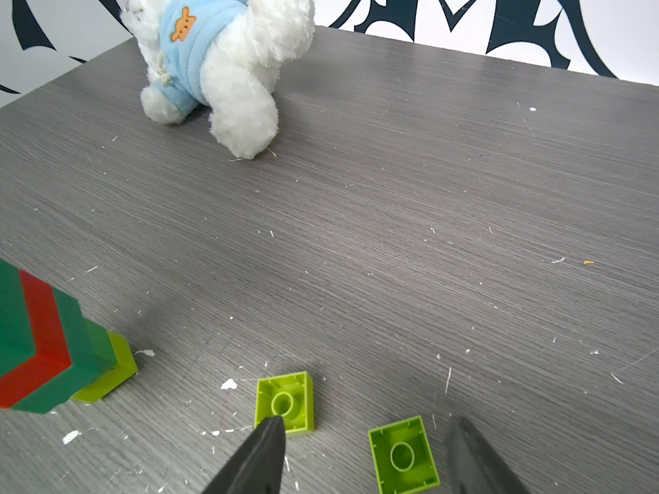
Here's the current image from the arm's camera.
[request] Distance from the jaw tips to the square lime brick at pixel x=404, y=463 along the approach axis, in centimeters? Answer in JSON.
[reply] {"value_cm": 3.4}
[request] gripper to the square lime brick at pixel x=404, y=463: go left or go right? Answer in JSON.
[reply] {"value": "right"}
